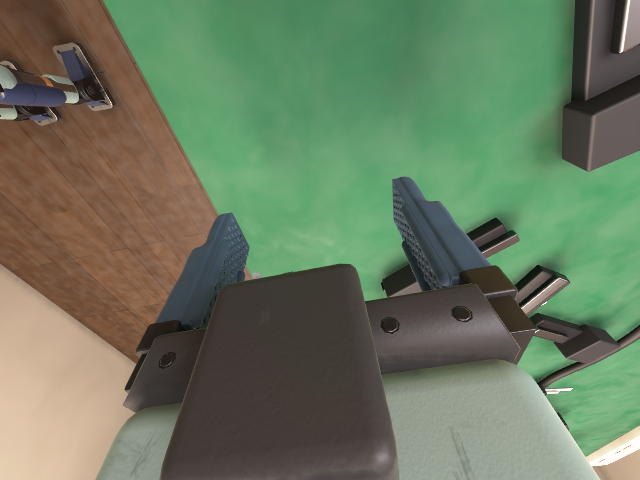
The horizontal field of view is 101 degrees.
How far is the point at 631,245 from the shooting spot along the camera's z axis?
0.278m

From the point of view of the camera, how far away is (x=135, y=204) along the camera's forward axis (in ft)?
3.371

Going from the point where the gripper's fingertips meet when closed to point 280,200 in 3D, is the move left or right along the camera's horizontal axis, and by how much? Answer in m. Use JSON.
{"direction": "left", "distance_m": 0.031}

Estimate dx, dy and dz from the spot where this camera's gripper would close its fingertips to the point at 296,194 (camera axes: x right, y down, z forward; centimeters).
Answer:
(-1.7, -2.4, 6.5)

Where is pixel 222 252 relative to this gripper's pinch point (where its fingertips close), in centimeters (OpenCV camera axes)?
(-4.4, 2.1, -3.2)

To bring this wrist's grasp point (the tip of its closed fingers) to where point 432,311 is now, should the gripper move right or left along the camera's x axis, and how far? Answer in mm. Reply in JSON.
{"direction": "right", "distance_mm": 32}

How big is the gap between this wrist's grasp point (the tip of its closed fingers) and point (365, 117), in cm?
8.6

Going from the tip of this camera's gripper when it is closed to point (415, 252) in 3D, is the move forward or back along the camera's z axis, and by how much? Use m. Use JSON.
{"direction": "back", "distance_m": 0.035}

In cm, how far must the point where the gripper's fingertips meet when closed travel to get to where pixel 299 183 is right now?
6.9

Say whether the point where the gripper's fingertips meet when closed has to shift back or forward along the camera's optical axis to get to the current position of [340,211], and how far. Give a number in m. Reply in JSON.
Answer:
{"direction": "forward", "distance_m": 0.078}

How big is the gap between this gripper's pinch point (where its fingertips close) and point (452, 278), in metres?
0.089

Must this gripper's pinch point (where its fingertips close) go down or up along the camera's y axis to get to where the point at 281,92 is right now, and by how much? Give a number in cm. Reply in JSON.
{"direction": "up", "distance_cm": 8.4}

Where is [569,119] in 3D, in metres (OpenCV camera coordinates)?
(0.172, -0.083, 0.182)

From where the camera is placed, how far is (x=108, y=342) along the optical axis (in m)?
1.609

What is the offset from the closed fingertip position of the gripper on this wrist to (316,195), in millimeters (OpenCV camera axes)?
(0, -23, 67)

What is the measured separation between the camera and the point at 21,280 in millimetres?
1247

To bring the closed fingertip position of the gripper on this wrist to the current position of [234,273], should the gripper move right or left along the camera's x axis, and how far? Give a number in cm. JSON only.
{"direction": "left", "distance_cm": 4.3}

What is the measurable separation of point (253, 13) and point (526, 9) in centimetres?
15.9

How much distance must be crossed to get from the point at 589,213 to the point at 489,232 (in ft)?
0.332

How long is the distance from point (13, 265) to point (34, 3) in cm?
111.4
